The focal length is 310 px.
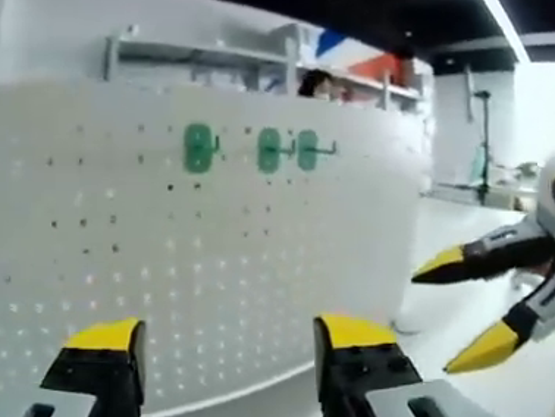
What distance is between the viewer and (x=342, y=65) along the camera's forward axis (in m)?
3.574

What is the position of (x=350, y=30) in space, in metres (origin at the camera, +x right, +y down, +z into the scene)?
(0.989, -2.159, 3.363)

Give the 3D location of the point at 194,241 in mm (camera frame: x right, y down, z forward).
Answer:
(-76, 31, 281)

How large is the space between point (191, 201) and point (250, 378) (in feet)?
0.821

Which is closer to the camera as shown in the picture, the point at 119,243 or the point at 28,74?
the point at 119,243

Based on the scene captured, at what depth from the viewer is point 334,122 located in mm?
353

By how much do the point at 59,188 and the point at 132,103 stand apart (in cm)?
9.3

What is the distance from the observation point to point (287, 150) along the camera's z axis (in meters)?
0.321

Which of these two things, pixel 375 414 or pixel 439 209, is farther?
pixel 439 209

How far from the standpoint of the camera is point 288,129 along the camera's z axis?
317mm

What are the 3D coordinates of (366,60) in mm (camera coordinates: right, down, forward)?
(1285, -1954, 3818)

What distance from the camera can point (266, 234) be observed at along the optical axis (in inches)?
12.87

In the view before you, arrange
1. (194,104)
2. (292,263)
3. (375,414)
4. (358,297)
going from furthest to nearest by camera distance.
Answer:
(358,297) → (292,263) → (194,104) → (375,414)

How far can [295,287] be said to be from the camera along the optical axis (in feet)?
1.211

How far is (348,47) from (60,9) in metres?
3.352

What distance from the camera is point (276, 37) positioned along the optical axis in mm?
2691

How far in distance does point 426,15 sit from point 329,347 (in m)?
4.115

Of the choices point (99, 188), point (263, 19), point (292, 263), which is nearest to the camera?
point (99, 188)

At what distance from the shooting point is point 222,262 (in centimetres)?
30.3

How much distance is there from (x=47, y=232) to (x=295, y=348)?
0.335m

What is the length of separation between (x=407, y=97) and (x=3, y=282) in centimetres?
473.0

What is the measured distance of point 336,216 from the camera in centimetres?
38.5

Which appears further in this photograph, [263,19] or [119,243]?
[263,19]
